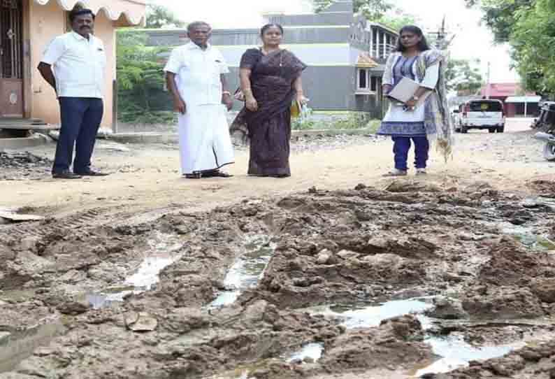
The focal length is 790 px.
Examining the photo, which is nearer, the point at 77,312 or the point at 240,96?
the point at 77,312

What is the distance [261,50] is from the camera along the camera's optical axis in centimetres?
801

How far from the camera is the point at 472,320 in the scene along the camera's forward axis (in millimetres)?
3012

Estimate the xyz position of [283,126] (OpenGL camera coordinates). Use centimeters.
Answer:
(6, 65, -811)

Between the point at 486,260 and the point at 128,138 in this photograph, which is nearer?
the point at 486,260

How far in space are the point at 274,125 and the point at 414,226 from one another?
3.33 meters

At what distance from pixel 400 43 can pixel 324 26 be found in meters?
26.8

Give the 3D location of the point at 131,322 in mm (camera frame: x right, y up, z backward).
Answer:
(-514, -468, -2773)

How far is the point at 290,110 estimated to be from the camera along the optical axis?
817cm

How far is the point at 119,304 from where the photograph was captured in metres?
3.10

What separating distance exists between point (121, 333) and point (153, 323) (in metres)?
0.14

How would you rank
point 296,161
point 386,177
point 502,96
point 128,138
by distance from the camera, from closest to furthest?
point 386,177 → point 296,161 → point 128,138 → point 502,96

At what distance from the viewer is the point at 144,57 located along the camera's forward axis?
3041 centimetres

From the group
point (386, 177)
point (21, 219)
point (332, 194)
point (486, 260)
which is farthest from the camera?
point (386, 177)

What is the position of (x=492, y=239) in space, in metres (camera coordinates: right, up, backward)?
(1.23, -0.29, -4.51)

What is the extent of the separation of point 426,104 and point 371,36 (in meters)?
35.2

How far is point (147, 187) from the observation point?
7082 mm

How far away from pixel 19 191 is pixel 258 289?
4092mm

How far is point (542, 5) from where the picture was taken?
1677 centimetres

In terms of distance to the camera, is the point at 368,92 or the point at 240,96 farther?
the point at 368,92

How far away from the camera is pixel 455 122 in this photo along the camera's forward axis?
113 feet

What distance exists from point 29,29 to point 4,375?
437 inches

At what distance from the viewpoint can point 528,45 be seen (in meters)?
19.9
